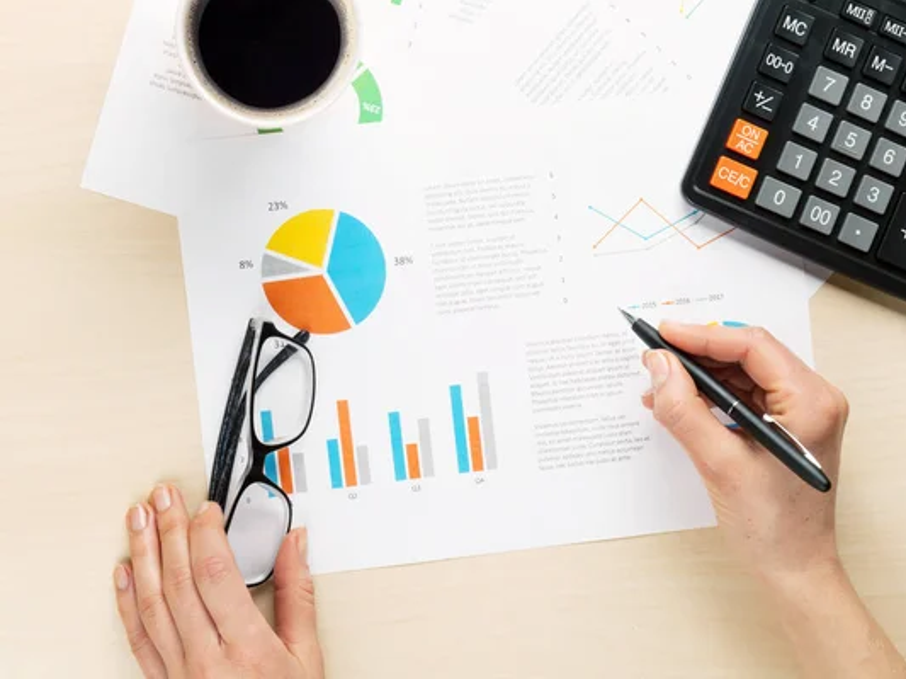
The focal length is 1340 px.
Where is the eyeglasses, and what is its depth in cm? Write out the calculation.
Pixel: (271, 433)
Edges: (247, 582), (274, 327)
Size in the image = sqrt((274 - 247)^2 + (582 - 327)^2) = 256 px
True size ≈ 12.8 cm
Distance = focal length * true size / size in the image = 1340 * 12.8 / 256 = 67.0 cm
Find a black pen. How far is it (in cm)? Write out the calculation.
Pixel: (741, 410)
Edges: (621, 310), (830, 487)
Size in the image = sqrt((830 - 621)^2 + (487 - 310)^2) = 274 px
True size ≈ 12.8 cm
Distance = focal length * true size / size in the image = 1340 * 12.8 / 274 = 62.6 cm
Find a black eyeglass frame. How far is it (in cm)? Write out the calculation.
Pixel: (247, 412)
Edges: (250, 586), (271, 324)
Size in the image = sqrt((271 - 250)^2 + (586 - 324)^2) = 263 px
True size ≈ 13.1 cm
Distance = focal length * true size / size in the image = 1340 * 13.1 / 263 = 66.7 cm
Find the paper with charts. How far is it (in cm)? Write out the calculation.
Pixel: (466, 330)
Edges: (191, 295), (808, 356)
Size in the image = sqrt((808 - 191)^2 + (356 - 295)^2) = 620 px
True size ≈ 31.2 cm
Distance = focal length * true size / size in the image = 1340 * 31.2 / 620 = 67.4 cm
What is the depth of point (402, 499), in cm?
67.3
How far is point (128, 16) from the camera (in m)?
0.652
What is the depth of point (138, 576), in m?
0.668
